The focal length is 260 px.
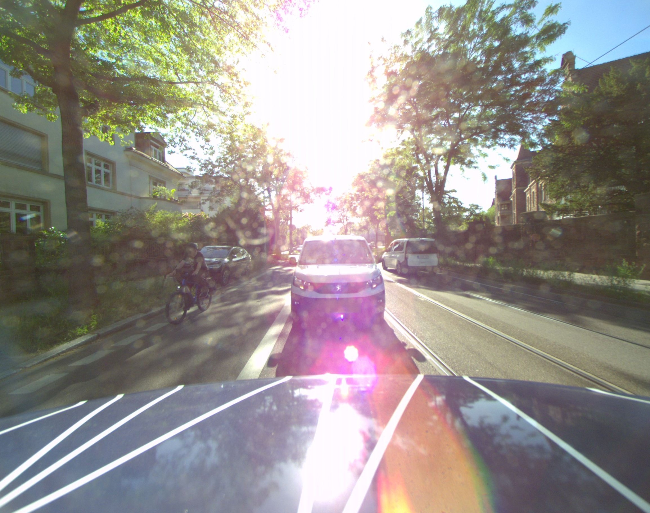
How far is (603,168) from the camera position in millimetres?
11588

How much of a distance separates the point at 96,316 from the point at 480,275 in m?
12.8

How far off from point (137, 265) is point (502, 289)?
14.7 m

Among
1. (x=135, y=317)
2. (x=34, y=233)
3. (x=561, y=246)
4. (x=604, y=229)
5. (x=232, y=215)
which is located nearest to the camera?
(x=135, y=317)

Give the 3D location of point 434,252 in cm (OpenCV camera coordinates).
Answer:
(462, -19, 1057)

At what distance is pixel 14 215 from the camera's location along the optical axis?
11683 millimetres

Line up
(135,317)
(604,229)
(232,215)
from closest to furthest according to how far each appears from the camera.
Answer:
(135,317), (604,229), (232,215)

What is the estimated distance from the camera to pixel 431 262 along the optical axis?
34.6 ft

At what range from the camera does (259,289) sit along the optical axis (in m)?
10.1

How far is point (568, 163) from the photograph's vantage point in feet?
39.7

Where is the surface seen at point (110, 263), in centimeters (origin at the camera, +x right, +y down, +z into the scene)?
(-818, 27, 1015)

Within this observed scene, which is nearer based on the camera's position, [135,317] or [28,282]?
[135,317]

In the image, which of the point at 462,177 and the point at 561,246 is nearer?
the point at 561,246

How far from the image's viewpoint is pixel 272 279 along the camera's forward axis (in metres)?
13.2

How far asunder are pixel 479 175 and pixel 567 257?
8.40 m

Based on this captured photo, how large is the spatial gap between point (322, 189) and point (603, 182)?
28.6 metres

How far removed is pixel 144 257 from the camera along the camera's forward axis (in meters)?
12.8

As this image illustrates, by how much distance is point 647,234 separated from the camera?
25.2 ft

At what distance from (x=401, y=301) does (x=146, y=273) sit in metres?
11.6

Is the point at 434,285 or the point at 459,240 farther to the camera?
the point at 459,240

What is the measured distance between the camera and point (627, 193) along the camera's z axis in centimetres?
1306

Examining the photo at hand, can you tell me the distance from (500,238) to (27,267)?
65.1 feet

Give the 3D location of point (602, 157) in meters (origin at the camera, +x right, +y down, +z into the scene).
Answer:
(13.23, -4.70, 11.49)
